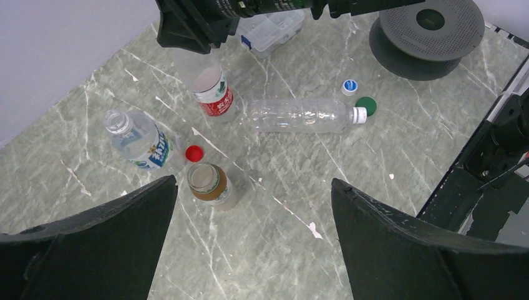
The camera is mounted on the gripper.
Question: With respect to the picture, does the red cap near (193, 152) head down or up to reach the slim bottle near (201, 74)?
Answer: up

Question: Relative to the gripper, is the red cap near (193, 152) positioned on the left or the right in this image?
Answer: left

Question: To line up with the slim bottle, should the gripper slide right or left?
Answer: left

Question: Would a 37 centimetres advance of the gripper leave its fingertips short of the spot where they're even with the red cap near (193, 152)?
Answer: no

